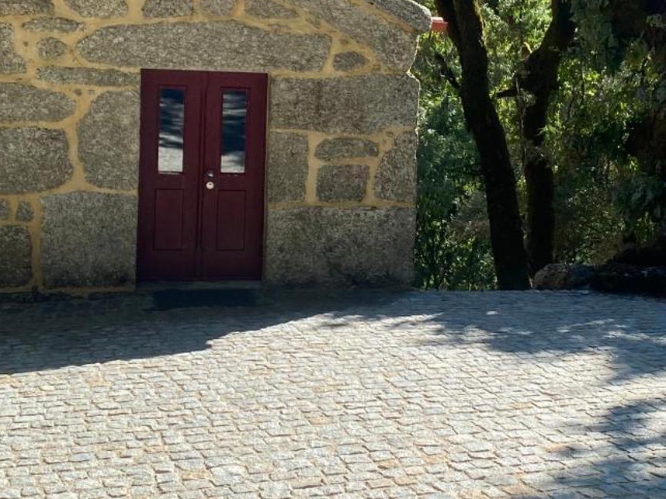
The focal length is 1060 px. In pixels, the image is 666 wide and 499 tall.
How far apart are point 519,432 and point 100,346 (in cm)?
282

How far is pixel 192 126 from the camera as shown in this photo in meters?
8.09

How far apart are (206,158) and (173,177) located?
0.96ft

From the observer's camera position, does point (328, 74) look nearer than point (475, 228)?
Yes

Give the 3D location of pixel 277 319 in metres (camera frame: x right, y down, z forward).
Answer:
(-0.39, 0.48, 7.55)

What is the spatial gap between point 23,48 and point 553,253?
1035 cm

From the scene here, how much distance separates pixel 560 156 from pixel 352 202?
258 inches

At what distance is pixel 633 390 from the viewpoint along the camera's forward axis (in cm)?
587

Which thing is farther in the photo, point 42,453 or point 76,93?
point 76,93

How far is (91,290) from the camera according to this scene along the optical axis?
26.1 ft

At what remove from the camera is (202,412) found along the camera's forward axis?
5494mm

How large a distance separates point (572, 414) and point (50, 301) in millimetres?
4042

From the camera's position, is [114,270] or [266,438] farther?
[114,270]

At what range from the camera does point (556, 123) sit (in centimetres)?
1599

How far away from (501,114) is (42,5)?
454 inches

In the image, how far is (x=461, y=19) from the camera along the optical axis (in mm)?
14796

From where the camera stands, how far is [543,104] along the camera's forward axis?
612 inches

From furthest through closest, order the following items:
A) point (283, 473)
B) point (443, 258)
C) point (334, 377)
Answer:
point (443, 258) > point (334, 377) > point (283, 473)

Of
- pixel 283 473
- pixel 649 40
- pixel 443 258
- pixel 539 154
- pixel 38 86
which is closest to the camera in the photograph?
pixel 283 473

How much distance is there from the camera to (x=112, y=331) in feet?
23.3

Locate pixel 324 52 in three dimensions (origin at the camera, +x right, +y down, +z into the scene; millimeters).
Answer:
(-63, -1519, 8084)

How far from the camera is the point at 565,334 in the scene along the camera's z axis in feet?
23.9

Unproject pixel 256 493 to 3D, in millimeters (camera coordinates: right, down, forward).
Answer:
(-310, 987, 4449)
